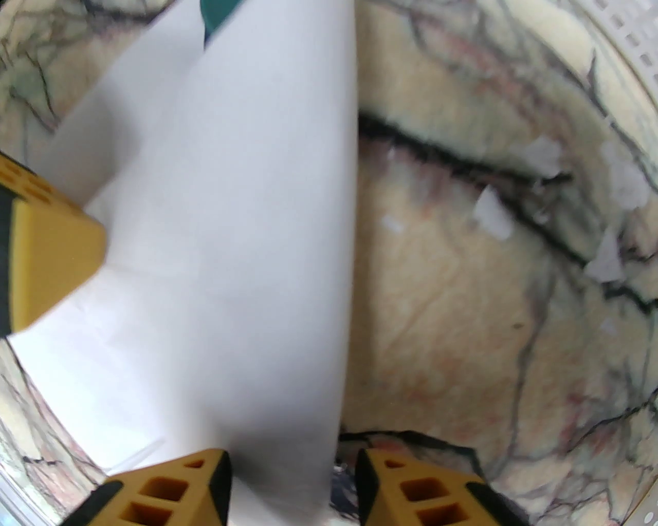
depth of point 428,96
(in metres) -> Roughly 0.087 m from the viewpoint.
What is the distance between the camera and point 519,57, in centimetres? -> It's roughly 8.2 cm from the lens.
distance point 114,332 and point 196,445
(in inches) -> I'd say 1.8 in.
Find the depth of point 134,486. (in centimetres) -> 5.8 cm from the camera.
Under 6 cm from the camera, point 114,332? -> No
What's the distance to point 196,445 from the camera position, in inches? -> Its depth is about 3.7 in.
